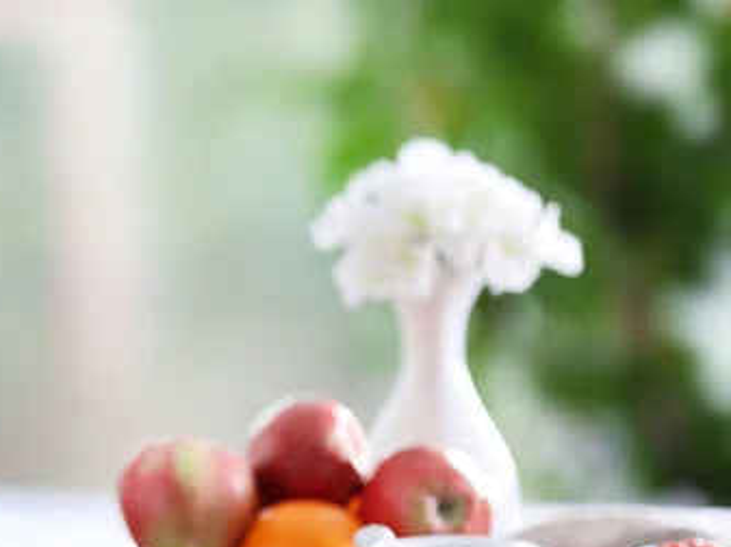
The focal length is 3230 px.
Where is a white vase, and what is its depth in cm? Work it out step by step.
Position in the image: (445, 396)
Edge pixels: (417, 300), (493, 532)
Apparent span = sqrt((493 - 417)^2 + (532 - 300)^2) = 244 px
Real span: about 17.9 cm
Depth = focal length * real span / apparent span = 3230 * 17.9 / 244 = 237.0 cm
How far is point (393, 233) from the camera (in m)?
2.346
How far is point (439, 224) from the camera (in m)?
2.335
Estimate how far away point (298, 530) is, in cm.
220.1
